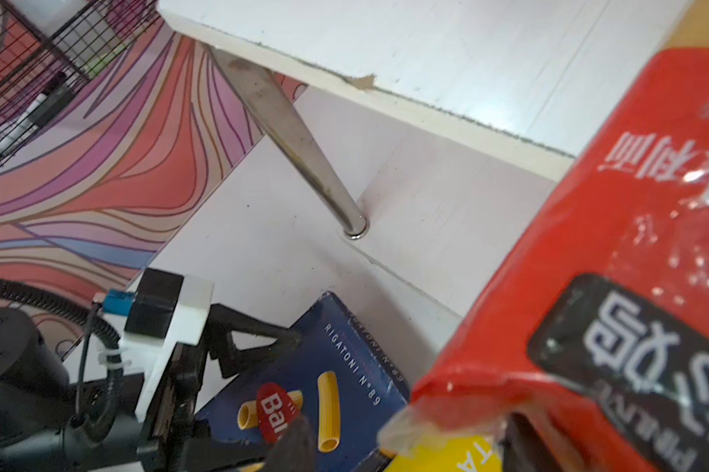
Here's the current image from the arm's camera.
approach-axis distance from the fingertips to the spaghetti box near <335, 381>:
9.3 inches.
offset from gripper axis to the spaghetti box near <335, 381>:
2.1 inches to the left and 10.3 inches down.
